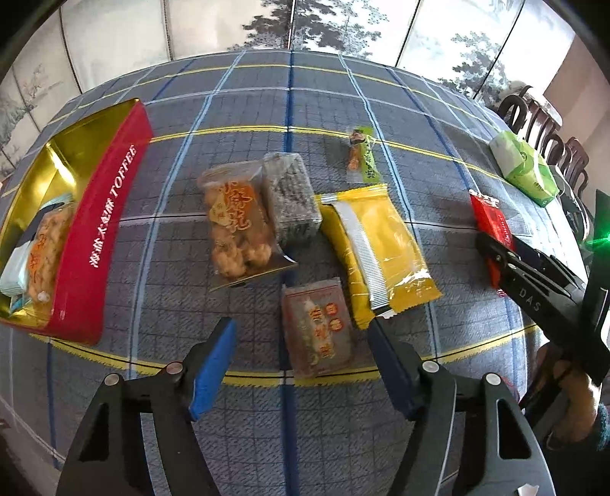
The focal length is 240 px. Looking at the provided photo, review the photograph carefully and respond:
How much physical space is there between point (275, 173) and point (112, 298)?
0.477ft

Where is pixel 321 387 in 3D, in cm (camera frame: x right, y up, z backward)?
(1.0, -7.4, -12.1)

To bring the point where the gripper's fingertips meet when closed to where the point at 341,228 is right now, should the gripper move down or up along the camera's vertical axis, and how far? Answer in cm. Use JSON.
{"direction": "up", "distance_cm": 5.4}

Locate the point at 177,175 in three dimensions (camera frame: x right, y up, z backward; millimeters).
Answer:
(-111, 73, -174)

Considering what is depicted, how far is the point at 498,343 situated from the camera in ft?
0.47

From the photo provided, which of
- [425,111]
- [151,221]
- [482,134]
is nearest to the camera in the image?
[151,221]

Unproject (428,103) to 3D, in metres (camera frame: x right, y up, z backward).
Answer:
(0.224, 0.281, -0.310)

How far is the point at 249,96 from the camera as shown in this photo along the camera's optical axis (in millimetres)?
239

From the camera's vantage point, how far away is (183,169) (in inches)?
6.98

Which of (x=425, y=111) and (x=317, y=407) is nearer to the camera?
(x=317, y=407)

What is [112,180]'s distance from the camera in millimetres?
133

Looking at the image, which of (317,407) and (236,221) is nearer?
(317,407)

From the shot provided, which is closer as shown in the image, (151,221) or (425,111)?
(151,221)

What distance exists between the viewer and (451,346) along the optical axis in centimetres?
13.9

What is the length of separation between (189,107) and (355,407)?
1.129ft

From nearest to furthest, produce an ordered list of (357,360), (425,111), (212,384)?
(212,384)
(357,360)
(425,111)

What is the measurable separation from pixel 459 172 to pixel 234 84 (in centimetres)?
32.1

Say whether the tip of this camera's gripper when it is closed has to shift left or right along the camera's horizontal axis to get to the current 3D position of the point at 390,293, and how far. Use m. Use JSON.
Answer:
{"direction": "right", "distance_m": 0.052}

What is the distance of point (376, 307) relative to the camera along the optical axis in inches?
5.03

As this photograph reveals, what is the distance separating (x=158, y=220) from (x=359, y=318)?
15.9 centimetres

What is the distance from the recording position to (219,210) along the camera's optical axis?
0.461 ft

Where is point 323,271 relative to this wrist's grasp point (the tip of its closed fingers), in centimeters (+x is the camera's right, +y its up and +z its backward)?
(1.3, 2.7, -2.2)

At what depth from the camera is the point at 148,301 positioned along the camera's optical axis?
13.0 centimetres

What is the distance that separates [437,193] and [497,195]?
0.13 m

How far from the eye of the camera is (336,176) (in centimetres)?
19.1

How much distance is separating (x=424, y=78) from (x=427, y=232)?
514 millimetres

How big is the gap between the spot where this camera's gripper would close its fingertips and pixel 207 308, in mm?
59
